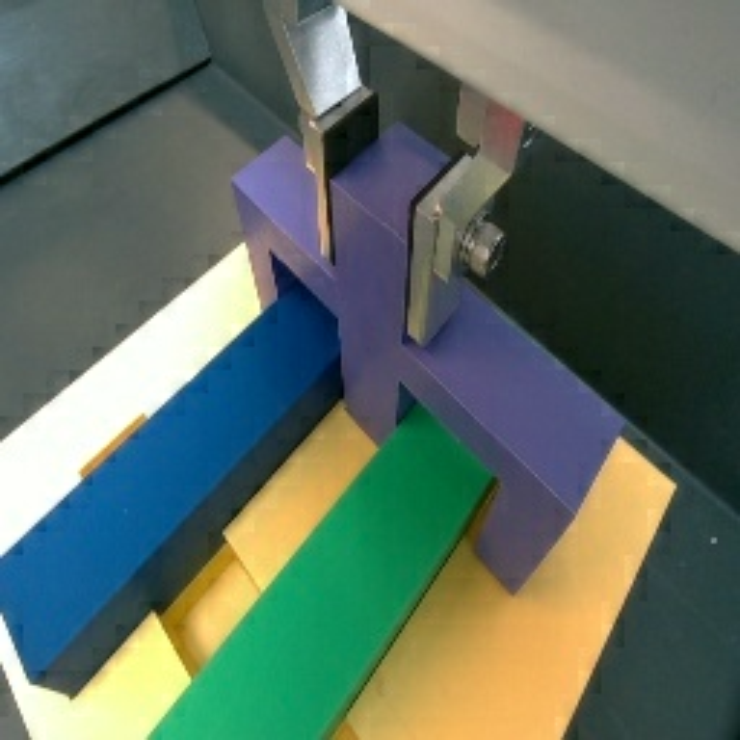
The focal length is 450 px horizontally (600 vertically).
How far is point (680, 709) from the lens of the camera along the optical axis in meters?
0.208

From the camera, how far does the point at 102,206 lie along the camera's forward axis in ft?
1.152

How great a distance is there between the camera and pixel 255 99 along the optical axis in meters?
0.419

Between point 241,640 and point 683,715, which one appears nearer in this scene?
point 241,640

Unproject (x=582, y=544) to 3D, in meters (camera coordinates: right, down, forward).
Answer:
(0.092, 0.055, 0.187)

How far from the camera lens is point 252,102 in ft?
1.371

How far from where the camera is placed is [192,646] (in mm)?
188

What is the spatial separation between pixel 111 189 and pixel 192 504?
0.282 metres

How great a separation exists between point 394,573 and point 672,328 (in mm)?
187

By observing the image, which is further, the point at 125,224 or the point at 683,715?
the point at 125,224

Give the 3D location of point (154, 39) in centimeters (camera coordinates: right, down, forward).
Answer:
(-19.3, -23.1, 41.7)

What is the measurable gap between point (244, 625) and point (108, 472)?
6.9 centimetres

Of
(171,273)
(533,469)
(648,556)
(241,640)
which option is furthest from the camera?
(171,273)

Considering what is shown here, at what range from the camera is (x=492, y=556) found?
17.2 centimetres

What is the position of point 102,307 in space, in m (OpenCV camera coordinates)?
(-0.177, -0.032, 0.306)

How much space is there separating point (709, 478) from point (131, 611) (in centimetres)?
29.5

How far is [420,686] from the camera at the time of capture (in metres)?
0.163

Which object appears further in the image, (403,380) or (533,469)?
(403,380)

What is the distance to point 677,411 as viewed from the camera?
0.827 ft

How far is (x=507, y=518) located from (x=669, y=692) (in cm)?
10.6

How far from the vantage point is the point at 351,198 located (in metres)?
0.169

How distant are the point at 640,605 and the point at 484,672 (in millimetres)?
116

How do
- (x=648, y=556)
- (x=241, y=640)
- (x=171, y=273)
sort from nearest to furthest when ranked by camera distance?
(x=241, y=640) < (x=648, y=556) < (x=171, y=273)
